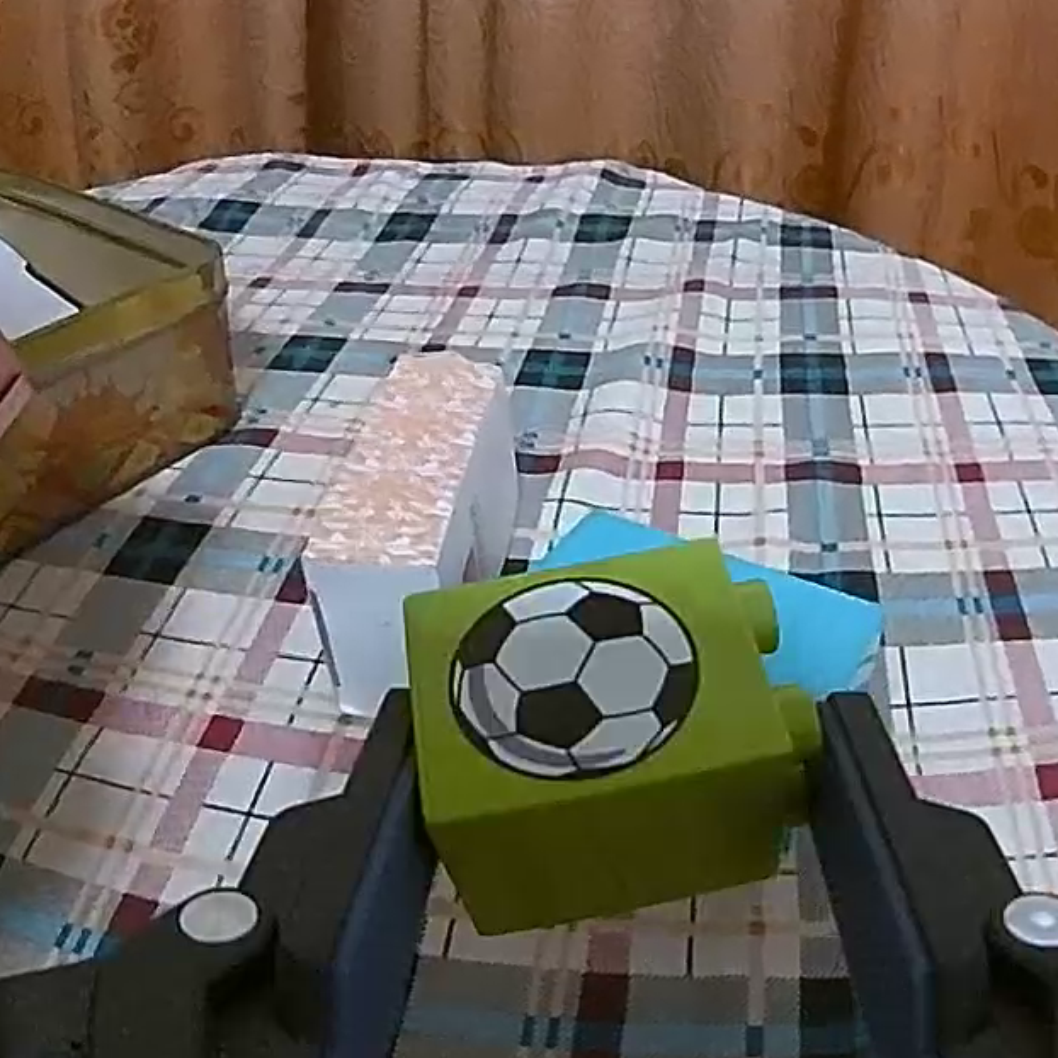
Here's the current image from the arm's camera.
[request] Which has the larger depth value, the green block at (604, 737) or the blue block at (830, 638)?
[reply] blue block
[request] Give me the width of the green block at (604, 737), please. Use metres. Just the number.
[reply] 0.04
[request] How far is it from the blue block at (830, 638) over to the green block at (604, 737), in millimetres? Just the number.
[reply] 85
